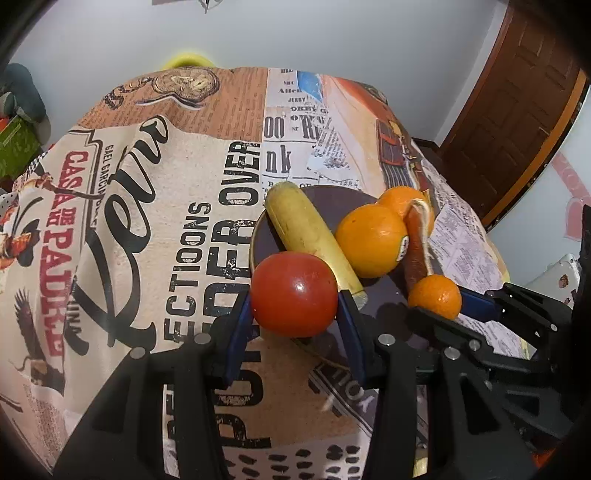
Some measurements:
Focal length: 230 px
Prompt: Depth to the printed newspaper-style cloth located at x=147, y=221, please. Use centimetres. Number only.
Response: 18.2

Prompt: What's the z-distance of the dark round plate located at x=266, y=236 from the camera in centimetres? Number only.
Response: 17.9

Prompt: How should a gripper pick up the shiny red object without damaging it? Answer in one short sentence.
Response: Close the jaws gently around its sides and use only light pressure, so it isn't squashed.

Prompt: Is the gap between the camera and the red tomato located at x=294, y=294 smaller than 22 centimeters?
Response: Yes.

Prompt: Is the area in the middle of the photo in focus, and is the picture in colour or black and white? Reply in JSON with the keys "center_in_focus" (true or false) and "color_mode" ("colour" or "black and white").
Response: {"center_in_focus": true, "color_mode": "colour"}

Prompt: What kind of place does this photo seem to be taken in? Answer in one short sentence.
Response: It looks like an indoor room with pale walls and a brown door.

